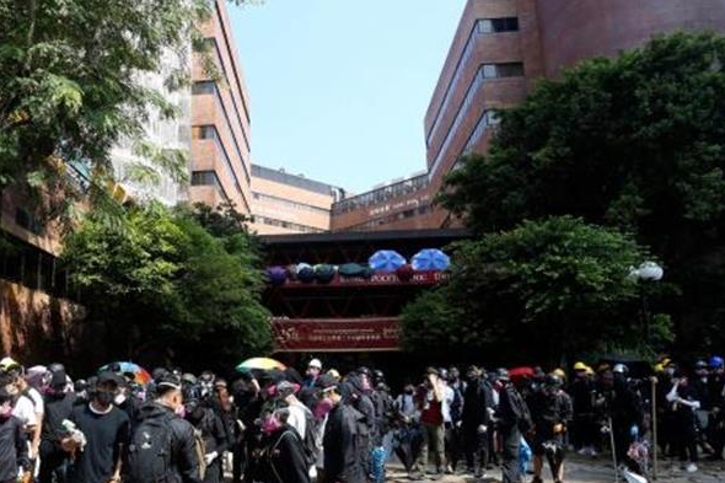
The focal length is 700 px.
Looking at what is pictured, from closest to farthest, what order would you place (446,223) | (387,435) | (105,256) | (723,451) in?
(387,435) → (723,451) → (105,256) → (446,223)

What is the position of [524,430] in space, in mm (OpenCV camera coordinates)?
(2534, 3013, 11292)

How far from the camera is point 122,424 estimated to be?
19.0 ft

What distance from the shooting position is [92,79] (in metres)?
13.3

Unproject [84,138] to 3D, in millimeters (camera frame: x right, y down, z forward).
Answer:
(-5686, -2097, 13998)

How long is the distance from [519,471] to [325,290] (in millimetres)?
22070

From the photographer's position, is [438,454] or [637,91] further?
[637,91]

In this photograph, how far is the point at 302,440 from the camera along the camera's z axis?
5656 millimetres

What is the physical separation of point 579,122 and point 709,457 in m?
16.5

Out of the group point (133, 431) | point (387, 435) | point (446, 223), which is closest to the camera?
point (133, 431)

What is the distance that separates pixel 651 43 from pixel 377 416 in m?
23.5

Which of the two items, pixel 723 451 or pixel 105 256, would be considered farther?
pixel 105 256

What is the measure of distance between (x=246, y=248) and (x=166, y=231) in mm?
6398

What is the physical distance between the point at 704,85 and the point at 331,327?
16778mm

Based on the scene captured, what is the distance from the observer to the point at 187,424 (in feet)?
16.7

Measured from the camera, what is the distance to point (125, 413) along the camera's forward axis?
6052 mm

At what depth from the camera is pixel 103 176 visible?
1475 cm

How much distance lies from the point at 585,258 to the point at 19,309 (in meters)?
16.3

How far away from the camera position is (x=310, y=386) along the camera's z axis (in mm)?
8103

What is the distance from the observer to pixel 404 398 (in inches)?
598

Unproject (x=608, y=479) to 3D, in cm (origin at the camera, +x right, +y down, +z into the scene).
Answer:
(403, 394, 1182)

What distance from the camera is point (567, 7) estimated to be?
42899 mm

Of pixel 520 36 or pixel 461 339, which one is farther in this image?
pixel 520 36
